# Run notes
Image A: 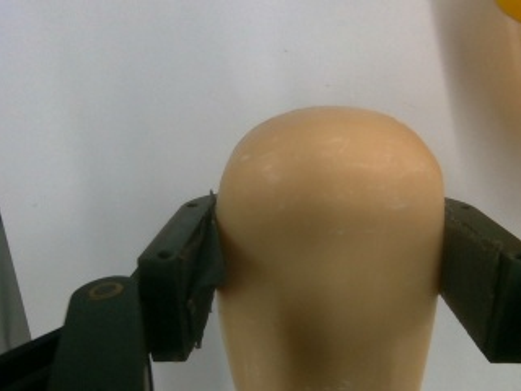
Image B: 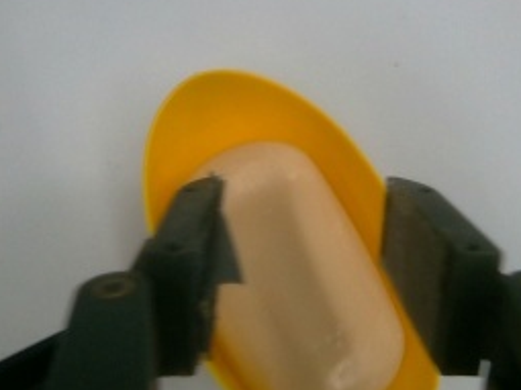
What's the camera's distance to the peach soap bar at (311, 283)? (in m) The z-distance from the camera to the peach soap bar at (311, 283) is 0.165 m.
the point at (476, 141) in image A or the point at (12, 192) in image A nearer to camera Looking at the point at (476, 141) in image A and the point at (12, 192) in image A, what sits nearer the lens is the point at (476, 141) in image A.
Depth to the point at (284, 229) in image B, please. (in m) The camera sees the point at (284, 229) in image B at a depth of 0.170 m.
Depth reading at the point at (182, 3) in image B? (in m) The point at (182, 3) in image B sits 0.211 m from the camera.
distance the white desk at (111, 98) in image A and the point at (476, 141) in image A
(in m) The distance from the white desk at (111, 98) in image A to the point at (476, 141) in image A is 0.150 m.
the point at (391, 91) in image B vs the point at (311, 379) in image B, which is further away Of the two, the point at (391, 91) in image B and the point at (311, 379) in image B, the farther is the point at (391, 91) in image B.
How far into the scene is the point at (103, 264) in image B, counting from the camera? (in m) The point at (103, 264) in image B appears at a camera distance of 0.179 m.
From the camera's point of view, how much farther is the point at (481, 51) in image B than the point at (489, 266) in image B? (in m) The depth of the point at (481, 51) in image B exceeds that of the point at (489, 266) in image B by 0.167 m.
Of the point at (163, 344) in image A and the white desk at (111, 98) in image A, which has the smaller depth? Of the point at (163, 344) in image A and the white desk at (111, 98) in image A, the lower depth value goes to the point at (163, 344) in image A.
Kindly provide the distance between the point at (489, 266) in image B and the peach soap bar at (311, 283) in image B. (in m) Taking depth into account, the point at (489, 266) in image B and the peach soap bar at (311, 283) in image B are 0.097 m apart.
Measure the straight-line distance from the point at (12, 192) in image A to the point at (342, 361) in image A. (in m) The point at (12, 192) in image A and the point at (342, 361) in image A are 0.152 m apart.
